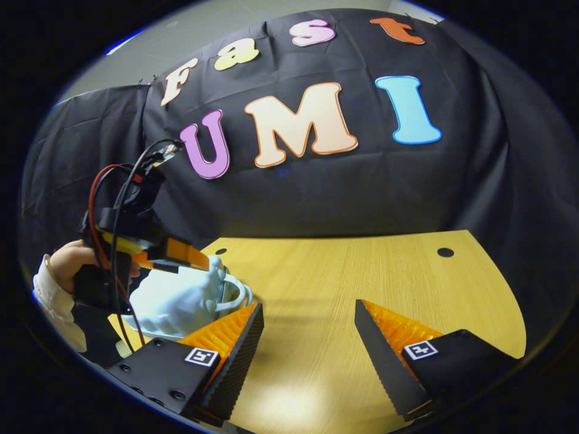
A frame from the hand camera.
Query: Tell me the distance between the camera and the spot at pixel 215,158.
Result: 29.2 inches
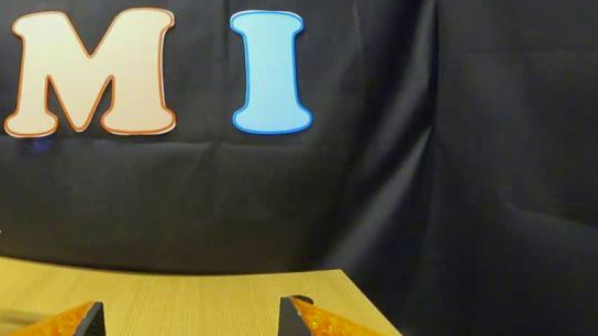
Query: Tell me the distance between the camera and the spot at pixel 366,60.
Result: 31.3 inches
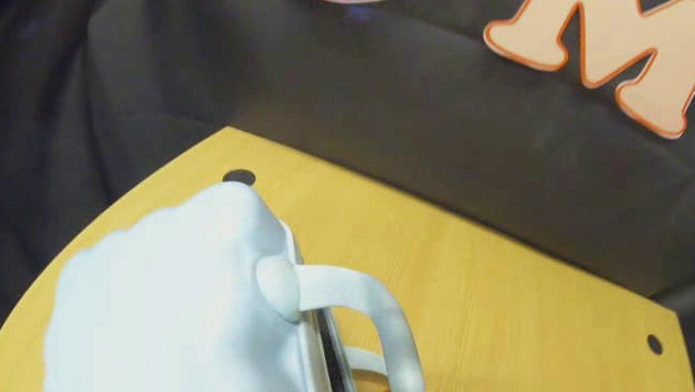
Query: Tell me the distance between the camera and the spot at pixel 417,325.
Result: 15.3 inches
